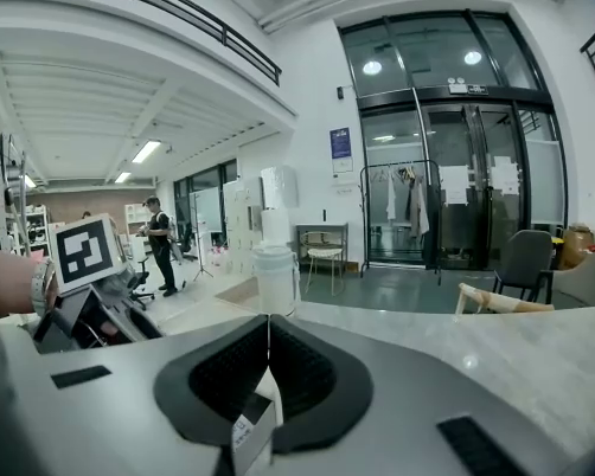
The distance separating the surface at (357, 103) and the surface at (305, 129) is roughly ninety-one centimetres.
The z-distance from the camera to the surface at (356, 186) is two hundred forty-eight centimetres.
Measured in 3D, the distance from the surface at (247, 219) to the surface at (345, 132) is two hundred eight centimetres.
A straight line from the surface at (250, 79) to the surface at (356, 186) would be one hundred ninety-five centimetres long.
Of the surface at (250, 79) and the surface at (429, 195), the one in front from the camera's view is the surface at (250, 79).
